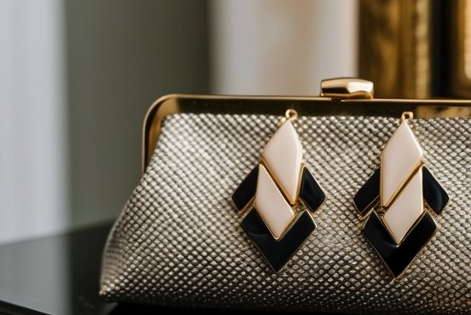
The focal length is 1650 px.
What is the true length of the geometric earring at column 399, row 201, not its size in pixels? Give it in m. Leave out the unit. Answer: 0.081
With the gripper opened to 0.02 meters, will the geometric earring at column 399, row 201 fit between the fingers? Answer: no
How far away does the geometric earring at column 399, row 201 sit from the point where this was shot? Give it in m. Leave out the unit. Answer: 0.809
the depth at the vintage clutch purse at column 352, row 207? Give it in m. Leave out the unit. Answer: 0.821
